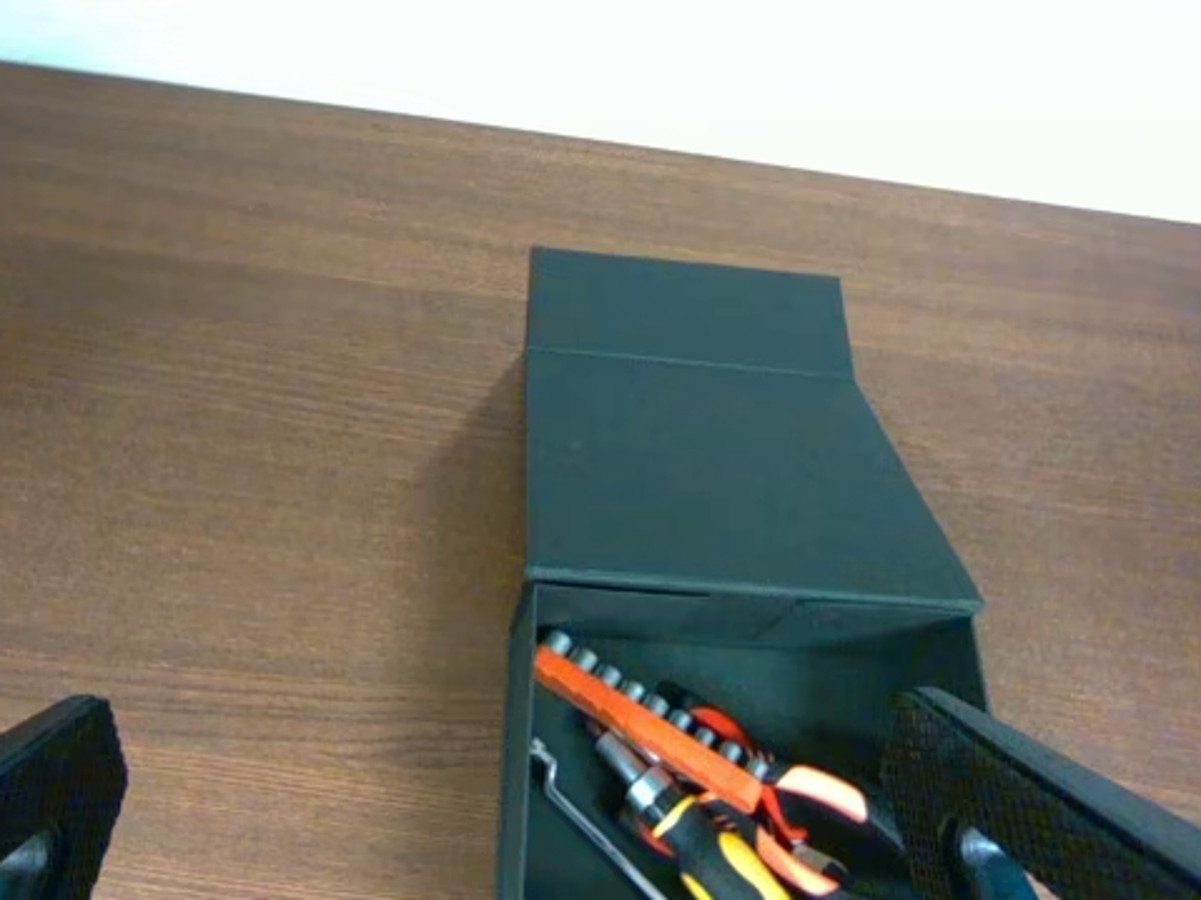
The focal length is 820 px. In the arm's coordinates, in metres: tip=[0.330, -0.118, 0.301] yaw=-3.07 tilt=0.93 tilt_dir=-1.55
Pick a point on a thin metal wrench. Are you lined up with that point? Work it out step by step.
Thin metal wrench: pixel (585, 828)
Going straight down, the gripper lands at: (451, 831)
Gap right in the picture ≈ 0.061 m
Gap up in the picture ≈ 0.002 m
Picture right, in the arm's axes = (cos(yaw), sin(yaw)) = (cos(-3.07), sin(-3.07)) = (-0.997, -0.072)
Picture up, in the arm's axes = (-sin(yaw), cos(yaw)) = (0.072, -0.997)
Move = gap right × picture right + gap up × picture up = 0.061 × (-0.997, -0.072) + 0.002 × (0.072, -0.997) = (-0.061, -0.006) m
Target = tip + move = (0.330, -0.118) + (-0.061, -0.006) = (0.269, -0.124) m
Length of the move = √((-0.061)² + (-0.006)²) = 0.061 m
Lined up (within 0.02 m)? 0.061 ≥ 0.02, so no
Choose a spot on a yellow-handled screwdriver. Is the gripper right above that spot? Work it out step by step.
Yellow-handled screwdriver: pixel (718, 861)
Going straight down, the gripper lands at: (451, 831)
Gap right in the picture ≈ 0.111 m
Gap up in the picture ≈ -0.011 m
Picture right, in the arm's axes = (cos(yaw), sin(yaw)) = (cos(-3.07), sin(-3.07)) = (-0.997, -0.072)
Picture up, in the arm's axes = (-sin(yaw), cos(yaw)) = (0.072, -0.997)
Move = gap right × picture right + gap up × picture up = 0.111 × (-0.997, -0.072) + (-0.011) × (0.072, -0.997) = (-0.111, 0.003) m
Target = tip + move = (0.330, -0.118) + (-0.111, 0.003) = (0.219, -0.115) m
Length of the move = √((-0.111)² + 0.003²) = 0.111 m
Lined up (within 0.02 m)? 0.111 ≥ 0.02, so no
